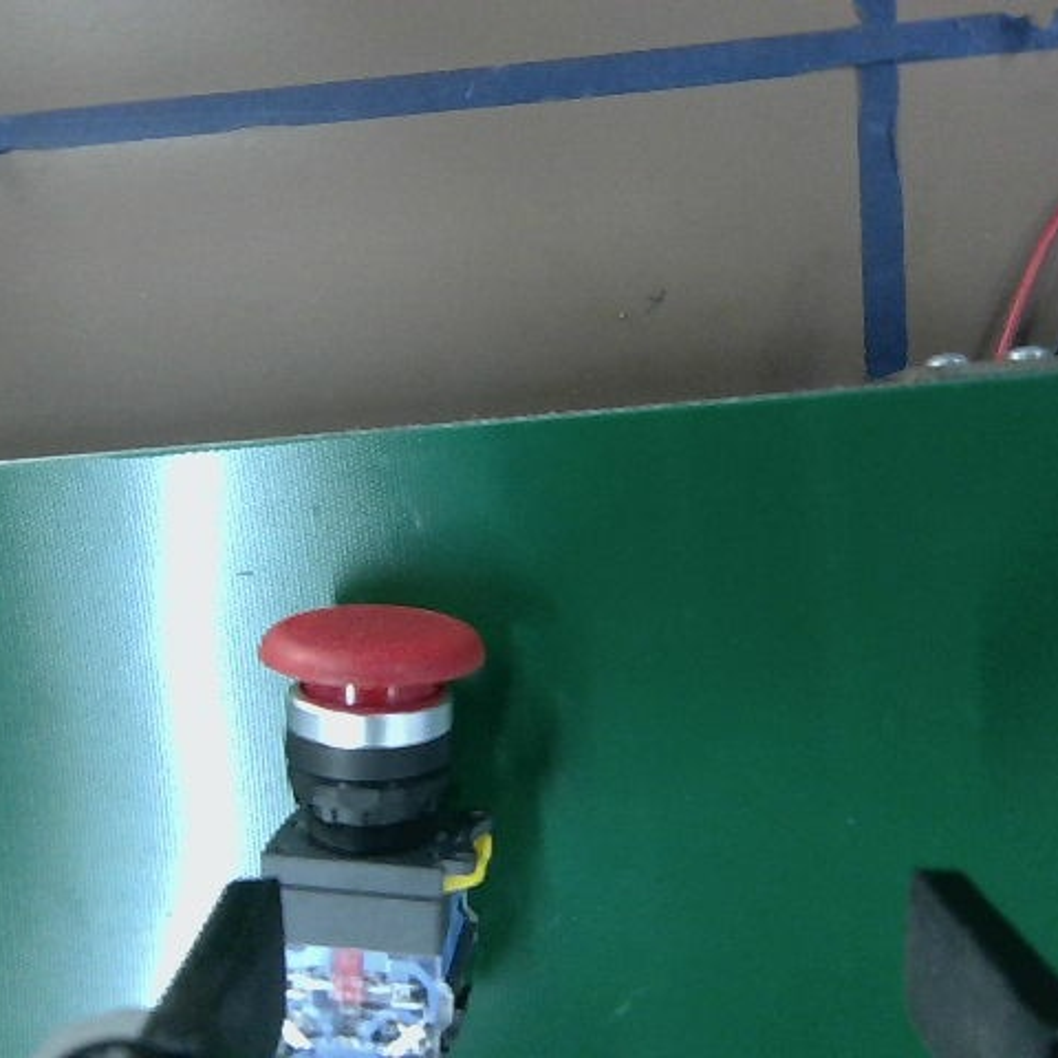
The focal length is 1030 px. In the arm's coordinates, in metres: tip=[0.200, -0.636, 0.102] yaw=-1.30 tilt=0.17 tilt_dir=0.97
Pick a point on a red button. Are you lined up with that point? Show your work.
Red button: pixel (360, 644)
Spot straight below the gripper: (597, 832)
Error right in the image ≈ -0.040 m
Error up in the image ≈ 0.039 m
Image right, in the arm's axes = (cos(yaw), sin(yaw)) = (cos(-1.30), sin(-1.30)) = (0.267, -0.964)
Image up, in the arm's axes = (-sin(yaw), cos(yaw)) = (0.964, 0.267)
Move = error right · image right + error up · image up = -0.040 · (0.267, -0.964) + 0.039 · (0.964, 0.267) = (0.027, 0.049) m
Goal = tip + move = (0.200, -0.636) + (0.027, 0.049) = (0.227, -0.587) m
Distance to move = √(0.027² + 0.049²) = 0.056 m
Lined up (within 0.02 m)? 0.056 ≥ 0.02, so no
